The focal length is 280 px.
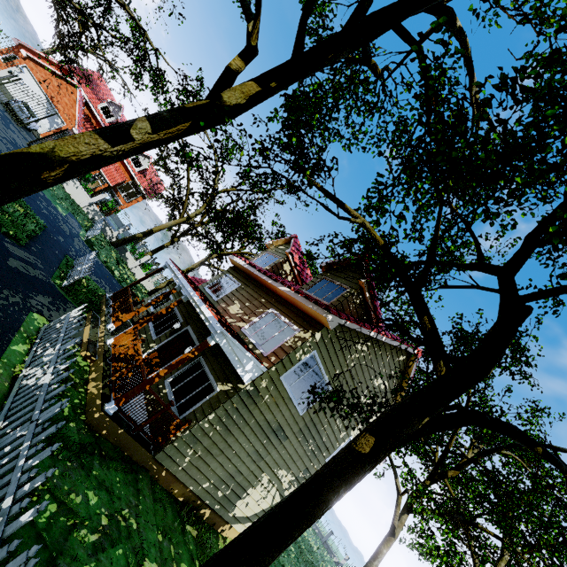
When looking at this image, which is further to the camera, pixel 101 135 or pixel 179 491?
pixel 179 491

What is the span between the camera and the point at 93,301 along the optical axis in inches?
446

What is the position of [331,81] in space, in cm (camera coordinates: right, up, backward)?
(187, 785, -1099)

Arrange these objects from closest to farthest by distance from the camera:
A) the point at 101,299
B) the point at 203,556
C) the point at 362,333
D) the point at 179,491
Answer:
the point at 203,556
the point at 179,491
the point at 362,333
the point at 101,299

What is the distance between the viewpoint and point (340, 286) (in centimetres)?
1033

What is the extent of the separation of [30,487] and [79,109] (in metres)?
36.6

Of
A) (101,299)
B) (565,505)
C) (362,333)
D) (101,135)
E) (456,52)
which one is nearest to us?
(456,52)

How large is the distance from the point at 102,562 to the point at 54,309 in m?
6.45

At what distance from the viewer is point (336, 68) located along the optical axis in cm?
1180

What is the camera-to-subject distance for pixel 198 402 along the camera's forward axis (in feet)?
26.7

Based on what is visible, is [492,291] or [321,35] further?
[321,35]

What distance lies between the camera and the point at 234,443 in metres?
8.32

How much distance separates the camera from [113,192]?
3675 centimetres

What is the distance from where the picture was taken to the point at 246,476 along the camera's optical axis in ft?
29.5

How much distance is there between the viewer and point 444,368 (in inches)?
163

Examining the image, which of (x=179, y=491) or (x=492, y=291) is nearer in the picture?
(x=492, y=291)

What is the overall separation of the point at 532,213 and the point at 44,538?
39.4 ft

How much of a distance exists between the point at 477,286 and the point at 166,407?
26.7 ft

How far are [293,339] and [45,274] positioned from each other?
8.28m

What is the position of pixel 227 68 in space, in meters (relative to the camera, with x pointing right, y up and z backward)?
(-1.35, 5.14, -6.79)

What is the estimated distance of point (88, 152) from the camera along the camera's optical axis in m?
5.31

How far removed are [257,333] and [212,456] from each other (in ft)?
12.5

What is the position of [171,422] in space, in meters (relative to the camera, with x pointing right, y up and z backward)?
(-2.89, -3.57, -7.30)
